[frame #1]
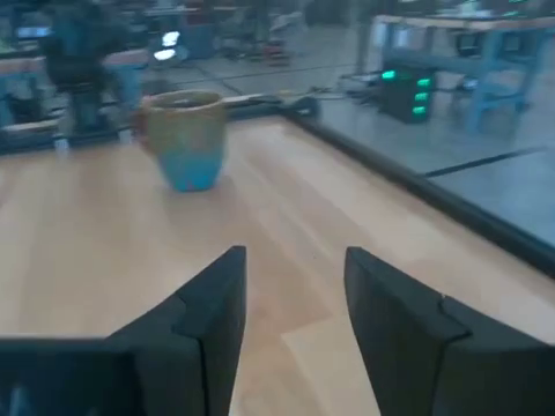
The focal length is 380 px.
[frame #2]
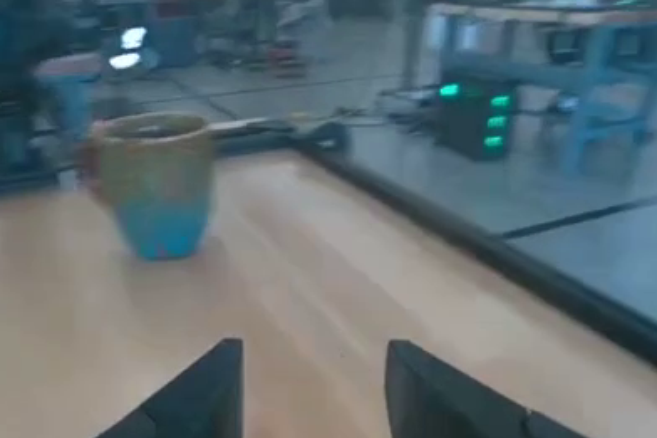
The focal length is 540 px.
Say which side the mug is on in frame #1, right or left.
left

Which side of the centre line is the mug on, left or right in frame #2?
left

